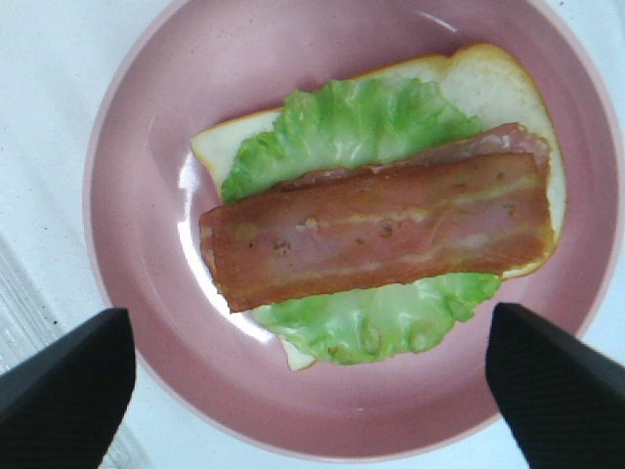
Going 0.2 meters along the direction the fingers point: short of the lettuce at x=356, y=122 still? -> No
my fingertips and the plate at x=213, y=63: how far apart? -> 0.128 meters
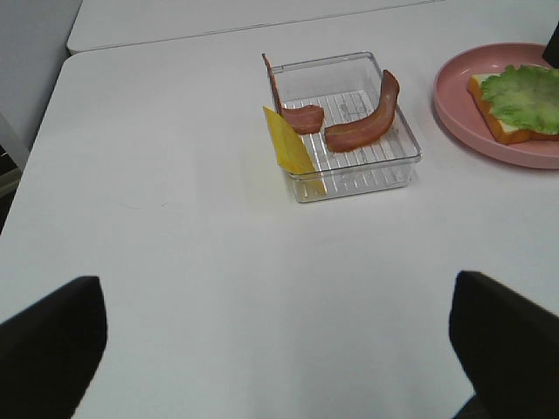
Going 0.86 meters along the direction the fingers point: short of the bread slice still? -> No
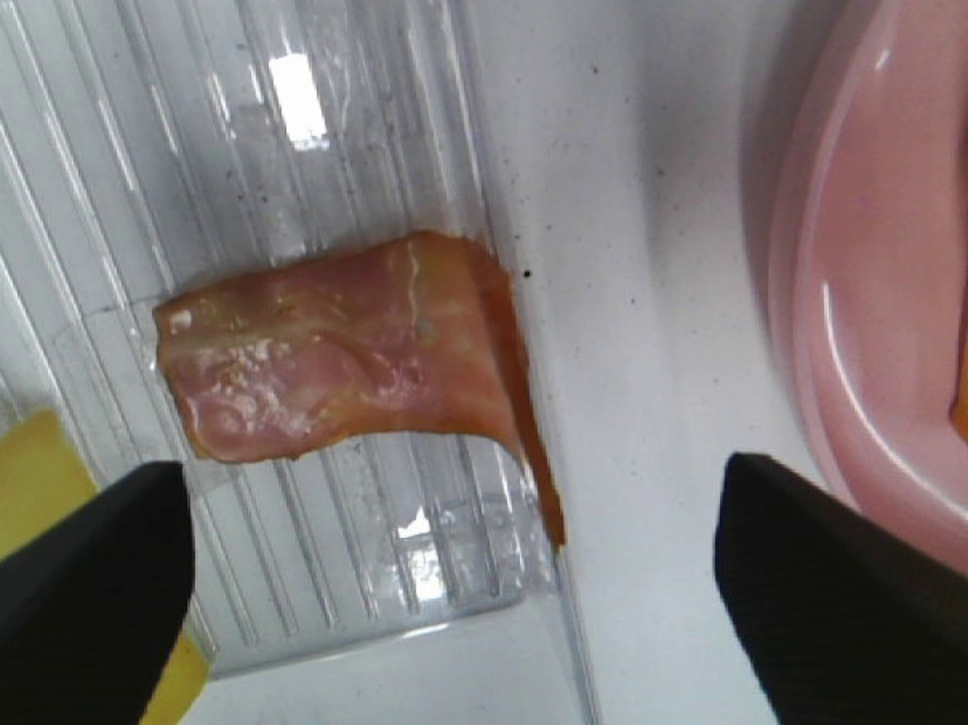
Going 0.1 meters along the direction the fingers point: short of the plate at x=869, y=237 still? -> No
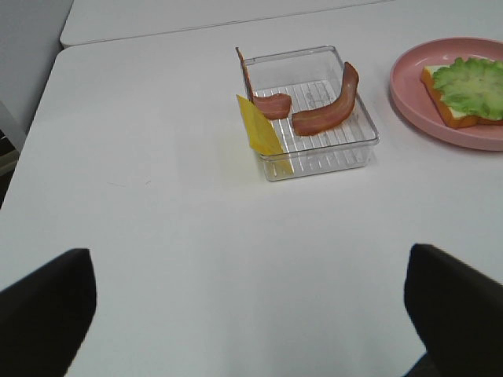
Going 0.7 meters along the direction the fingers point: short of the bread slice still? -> No
